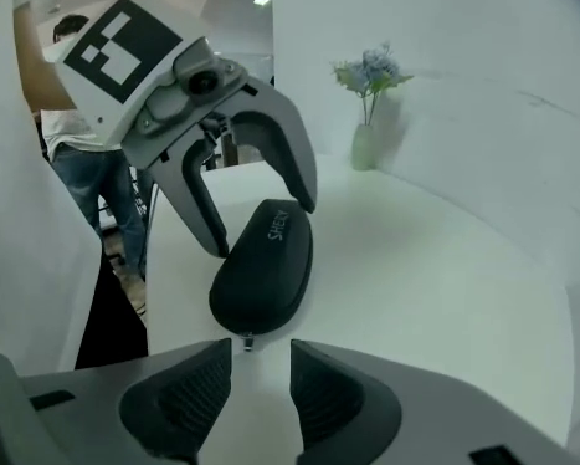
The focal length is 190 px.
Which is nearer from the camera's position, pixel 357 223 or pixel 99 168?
pixel 357 223

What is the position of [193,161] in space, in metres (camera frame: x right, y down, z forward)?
(-0.070, -0.055, 0.125)

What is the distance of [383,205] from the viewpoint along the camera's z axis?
34.6 cm

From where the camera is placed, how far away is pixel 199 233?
0.134 meters

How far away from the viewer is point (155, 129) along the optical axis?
99 millimetres

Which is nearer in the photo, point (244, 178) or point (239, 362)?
point (239, 362)

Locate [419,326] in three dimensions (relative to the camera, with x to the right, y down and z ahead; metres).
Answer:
(0.122, 0.083, 0.147)

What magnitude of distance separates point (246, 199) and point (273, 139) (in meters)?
0.218

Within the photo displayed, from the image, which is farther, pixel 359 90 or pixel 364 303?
pixel 359 90

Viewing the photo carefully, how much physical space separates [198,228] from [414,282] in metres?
0.227

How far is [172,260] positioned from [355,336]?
211 mm

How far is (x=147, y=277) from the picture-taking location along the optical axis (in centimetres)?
17.0

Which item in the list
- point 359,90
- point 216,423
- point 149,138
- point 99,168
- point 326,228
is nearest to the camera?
point 216,423

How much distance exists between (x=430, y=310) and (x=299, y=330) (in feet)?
0.447

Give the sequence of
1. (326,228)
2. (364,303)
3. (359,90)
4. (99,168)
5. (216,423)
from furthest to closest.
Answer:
(99,168), (359,90), (326,228), (364,303), (216,423)

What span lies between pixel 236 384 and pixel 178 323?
0.074 meters

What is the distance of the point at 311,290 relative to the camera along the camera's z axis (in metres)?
0.179

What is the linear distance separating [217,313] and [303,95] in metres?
0.865

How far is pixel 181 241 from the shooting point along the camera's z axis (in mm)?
226

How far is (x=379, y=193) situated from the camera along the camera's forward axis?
39.6 cm

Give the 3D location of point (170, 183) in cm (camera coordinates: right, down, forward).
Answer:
(-8.5, -3.7, 11.8)

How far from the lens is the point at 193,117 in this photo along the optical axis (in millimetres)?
109

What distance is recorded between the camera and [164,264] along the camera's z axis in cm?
18.9
